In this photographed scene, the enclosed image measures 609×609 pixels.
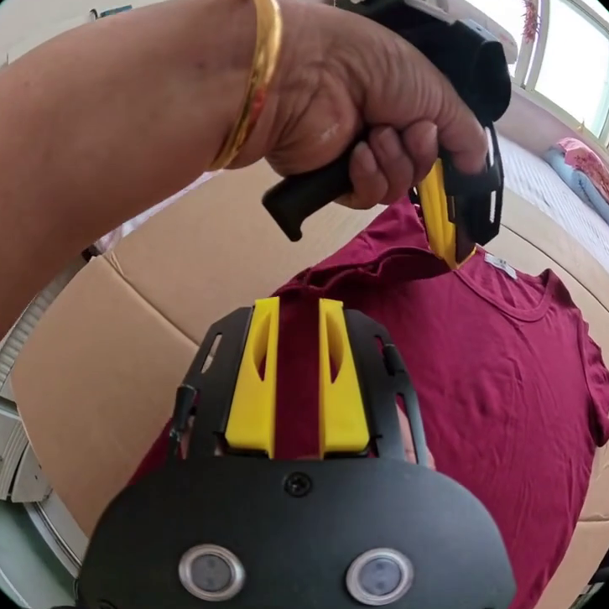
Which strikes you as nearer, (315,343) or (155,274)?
(315,343)

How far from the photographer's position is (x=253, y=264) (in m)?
0.32

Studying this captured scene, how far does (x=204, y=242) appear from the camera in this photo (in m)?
0.34

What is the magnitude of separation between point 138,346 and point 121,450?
0.12 m

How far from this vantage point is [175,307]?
27.6 cm

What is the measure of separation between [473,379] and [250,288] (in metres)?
0.30

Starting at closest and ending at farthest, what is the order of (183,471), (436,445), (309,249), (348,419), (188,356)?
1. (183,471)
2. (348,419)
3. (436,445)
4. (188,356)
5. (309,249)

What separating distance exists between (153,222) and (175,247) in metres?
0.10

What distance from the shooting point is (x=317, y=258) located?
33.2 centimetres

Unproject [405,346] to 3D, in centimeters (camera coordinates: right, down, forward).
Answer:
(11.6, 4.8, 25.5)

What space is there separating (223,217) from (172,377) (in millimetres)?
273

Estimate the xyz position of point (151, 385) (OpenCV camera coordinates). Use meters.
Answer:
(-0.169, 0.090, 0.220)

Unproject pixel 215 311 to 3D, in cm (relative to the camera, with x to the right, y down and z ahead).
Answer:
(-10.9, 0.9, 27.6)

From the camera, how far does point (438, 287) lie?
0.30 m

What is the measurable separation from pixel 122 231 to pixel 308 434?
1.595 feet

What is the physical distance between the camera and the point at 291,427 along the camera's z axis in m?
0.20

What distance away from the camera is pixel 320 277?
11.11 inches

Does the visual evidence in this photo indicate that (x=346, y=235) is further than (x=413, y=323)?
Yes

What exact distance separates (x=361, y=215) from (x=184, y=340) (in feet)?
1.13

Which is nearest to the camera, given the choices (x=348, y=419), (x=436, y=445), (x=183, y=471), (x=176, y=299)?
(x=183, y=471)

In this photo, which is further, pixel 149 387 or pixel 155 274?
pixel 155 274

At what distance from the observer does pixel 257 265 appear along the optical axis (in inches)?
12.59

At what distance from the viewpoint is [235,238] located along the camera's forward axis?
1.144 ft
